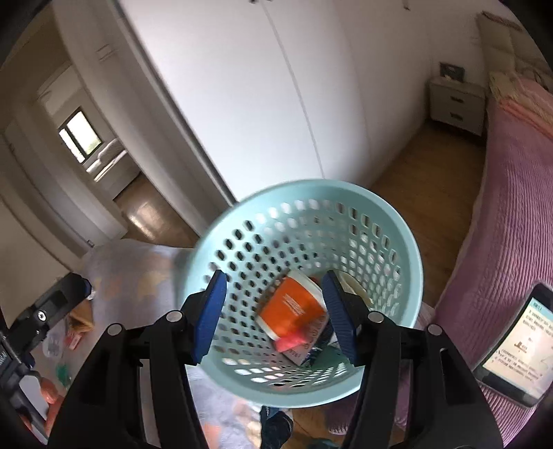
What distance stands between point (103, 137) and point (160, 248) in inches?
201.27

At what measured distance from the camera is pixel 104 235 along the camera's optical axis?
181.0 centimetres

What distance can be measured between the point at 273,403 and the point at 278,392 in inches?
0.47

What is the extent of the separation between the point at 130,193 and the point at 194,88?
10.402ft

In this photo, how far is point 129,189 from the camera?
2899 millimetres

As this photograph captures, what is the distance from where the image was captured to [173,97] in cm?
36.5

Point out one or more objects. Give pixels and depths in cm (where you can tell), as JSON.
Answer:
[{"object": "lavender patterned blanket", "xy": [138, 269], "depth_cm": 26.9}, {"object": "white wardrobe", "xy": [259, 86], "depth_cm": 48.8}, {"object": "pink bedspread", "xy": [511, 207]}]

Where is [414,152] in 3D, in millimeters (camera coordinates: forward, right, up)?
(1222, 989, 511)

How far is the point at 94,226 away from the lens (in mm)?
1691

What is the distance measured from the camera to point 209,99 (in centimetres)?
42.1

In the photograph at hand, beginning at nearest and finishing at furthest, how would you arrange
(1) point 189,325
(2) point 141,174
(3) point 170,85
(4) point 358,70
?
(1) point 189,325
(3) point 170,85
(4) point 358,70
(2) point 141,174

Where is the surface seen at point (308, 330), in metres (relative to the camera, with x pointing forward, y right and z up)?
(0.315, 0.052, -0.174)

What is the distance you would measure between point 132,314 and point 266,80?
1.987ft

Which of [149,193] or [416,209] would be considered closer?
[416,209]

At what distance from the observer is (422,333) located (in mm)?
63

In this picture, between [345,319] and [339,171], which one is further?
[339,171]

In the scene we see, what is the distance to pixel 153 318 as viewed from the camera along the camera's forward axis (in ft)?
0.67

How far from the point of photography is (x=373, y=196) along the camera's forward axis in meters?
0.23
